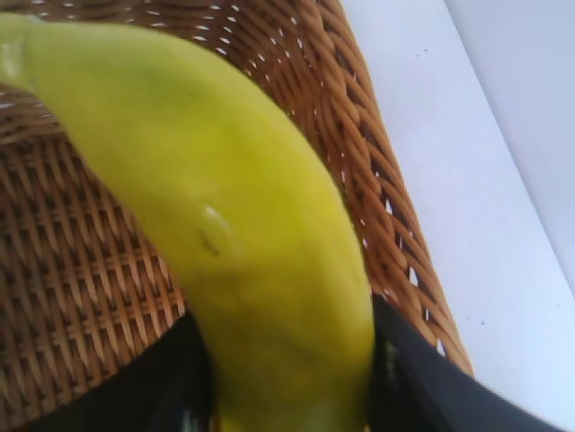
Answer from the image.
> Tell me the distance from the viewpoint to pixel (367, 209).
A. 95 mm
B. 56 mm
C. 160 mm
C
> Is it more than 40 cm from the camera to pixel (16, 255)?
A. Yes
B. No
B
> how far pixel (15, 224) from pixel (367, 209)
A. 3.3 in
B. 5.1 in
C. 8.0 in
B
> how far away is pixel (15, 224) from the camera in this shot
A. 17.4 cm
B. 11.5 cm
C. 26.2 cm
A
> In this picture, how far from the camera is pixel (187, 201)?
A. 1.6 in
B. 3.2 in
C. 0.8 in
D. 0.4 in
B
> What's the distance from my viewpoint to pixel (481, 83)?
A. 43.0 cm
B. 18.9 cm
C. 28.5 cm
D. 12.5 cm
C
